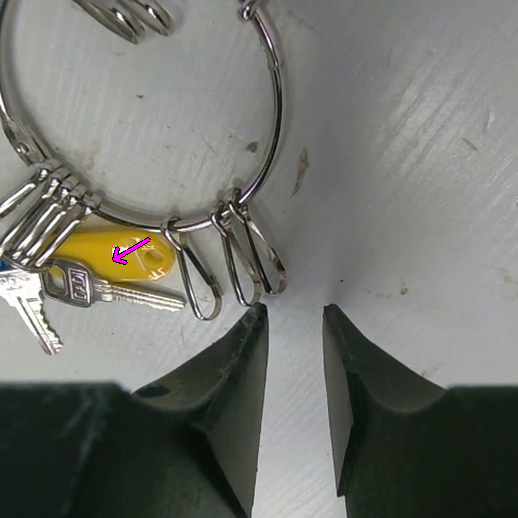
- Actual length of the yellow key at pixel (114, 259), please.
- 4.3 centimetres
